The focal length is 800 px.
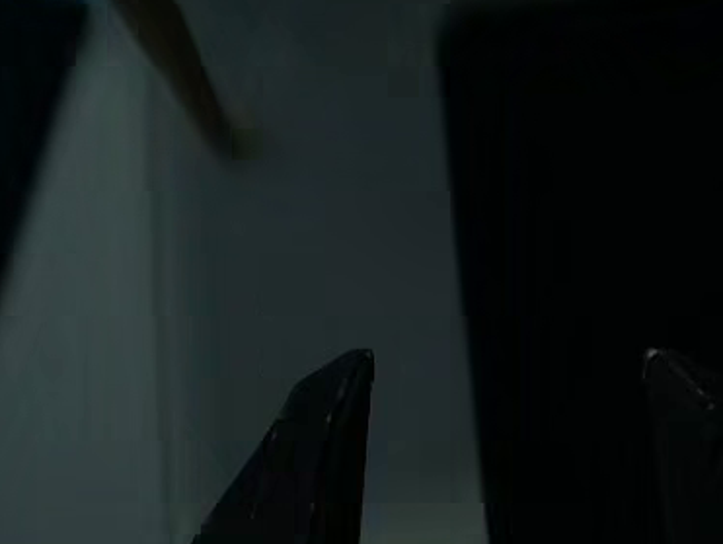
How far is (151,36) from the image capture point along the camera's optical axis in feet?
1.955

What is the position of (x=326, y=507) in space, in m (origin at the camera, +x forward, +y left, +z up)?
(0.081, 0.003, -0.024)

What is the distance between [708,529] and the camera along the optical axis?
0.083 m

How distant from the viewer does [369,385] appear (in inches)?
4.07

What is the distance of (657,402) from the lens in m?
0.104

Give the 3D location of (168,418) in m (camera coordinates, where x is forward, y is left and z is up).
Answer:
(0.703, 0.164, -0.126)

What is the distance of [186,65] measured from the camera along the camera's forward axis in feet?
2.153

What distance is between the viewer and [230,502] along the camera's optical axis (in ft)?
0.271

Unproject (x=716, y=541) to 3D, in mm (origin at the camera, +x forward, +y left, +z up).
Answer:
(80, -38, -29)

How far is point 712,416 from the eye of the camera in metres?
0.085

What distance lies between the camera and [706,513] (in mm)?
84

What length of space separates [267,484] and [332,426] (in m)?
0.011

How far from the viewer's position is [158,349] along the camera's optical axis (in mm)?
724
